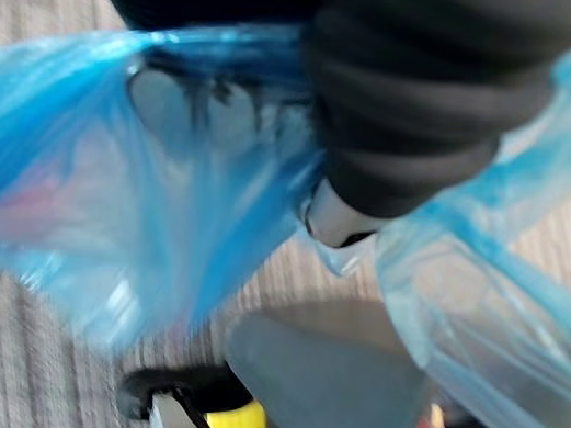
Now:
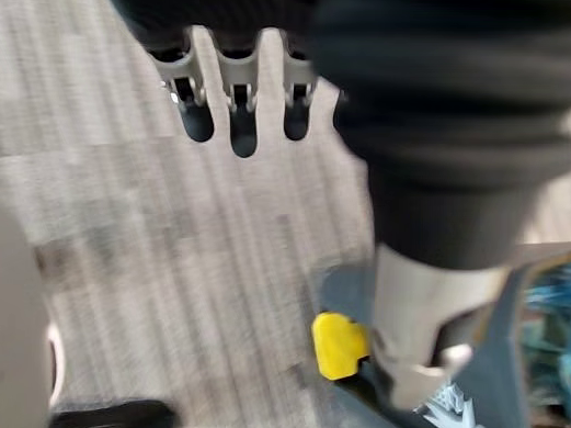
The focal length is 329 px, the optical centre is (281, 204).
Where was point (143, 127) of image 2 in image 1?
hidden
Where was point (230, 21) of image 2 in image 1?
on the gripper
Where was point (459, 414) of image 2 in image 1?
out of view
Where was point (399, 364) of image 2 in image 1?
moved
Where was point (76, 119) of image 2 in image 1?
out of view
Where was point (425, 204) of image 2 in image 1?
on the gripper
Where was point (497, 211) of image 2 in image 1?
on the gripper
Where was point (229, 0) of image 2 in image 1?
on the gripper
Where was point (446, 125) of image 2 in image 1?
on the gripper
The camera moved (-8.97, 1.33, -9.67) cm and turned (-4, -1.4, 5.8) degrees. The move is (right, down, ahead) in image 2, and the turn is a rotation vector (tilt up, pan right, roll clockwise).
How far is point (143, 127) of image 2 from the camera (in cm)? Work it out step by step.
In image 1: hidden, so can't triangulate
Depth ~ 53.5 cm
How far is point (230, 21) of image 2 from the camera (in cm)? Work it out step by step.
In image 1: it moves with the camera, so can't triangulate
Depth ~ 7.0 cm
